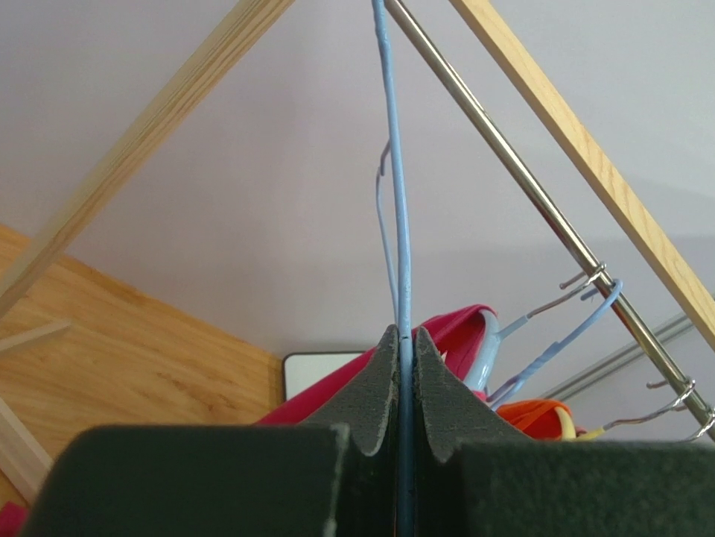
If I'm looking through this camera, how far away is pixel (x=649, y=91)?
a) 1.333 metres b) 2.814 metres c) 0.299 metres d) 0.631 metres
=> d
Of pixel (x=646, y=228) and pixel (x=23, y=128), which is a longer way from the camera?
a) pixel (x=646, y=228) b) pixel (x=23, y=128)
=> b
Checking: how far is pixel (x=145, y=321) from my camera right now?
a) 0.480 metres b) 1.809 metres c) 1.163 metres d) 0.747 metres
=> d
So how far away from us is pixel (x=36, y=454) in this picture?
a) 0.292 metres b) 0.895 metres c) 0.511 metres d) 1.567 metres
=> c
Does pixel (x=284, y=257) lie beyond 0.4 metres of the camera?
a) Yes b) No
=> a
